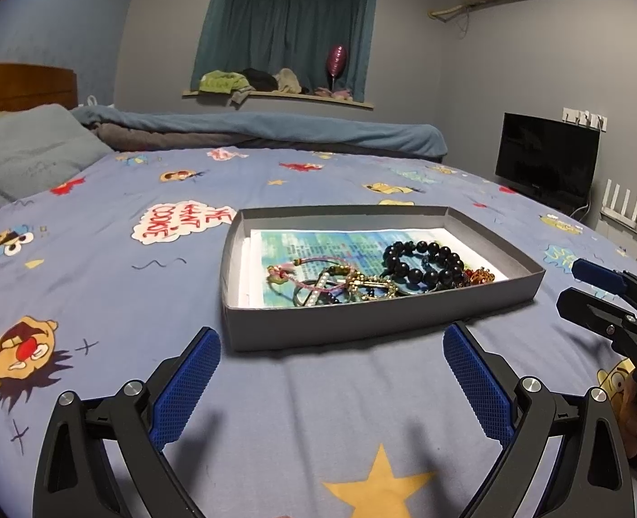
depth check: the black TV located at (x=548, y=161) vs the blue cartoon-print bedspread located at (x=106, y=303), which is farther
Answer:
The black TV is more distant.
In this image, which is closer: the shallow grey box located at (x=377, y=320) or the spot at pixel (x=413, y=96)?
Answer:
Pretty sure it's the shallow grey box located at (x=377, y=320).
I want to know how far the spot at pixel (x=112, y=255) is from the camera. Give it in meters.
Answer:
0.248 m, roughly.
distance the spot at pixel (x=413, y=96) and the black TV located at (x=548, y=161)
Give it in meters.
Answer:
1.517 m
